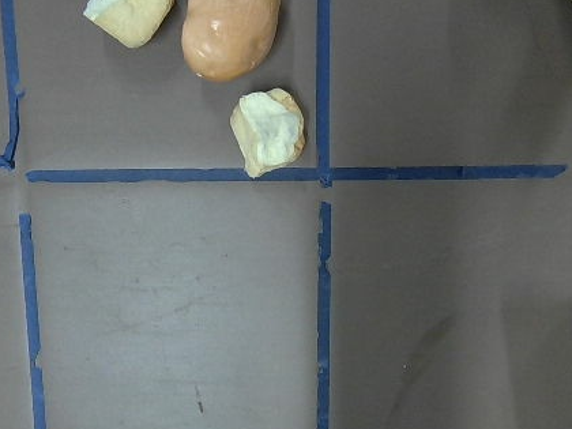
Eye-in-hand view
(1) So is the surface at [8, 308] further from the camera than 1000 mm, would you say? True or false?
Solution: false
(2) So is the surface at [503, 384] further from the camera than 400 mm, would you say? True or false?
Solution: true
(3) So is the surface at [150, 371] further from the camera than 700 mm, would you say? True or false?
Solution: false
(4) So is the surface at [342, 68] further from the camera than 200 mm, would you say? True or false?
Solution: true
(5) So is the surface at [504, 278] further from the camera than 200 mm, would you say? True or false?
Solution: true
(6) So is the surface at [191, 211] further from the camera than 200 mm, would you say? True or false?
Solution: true
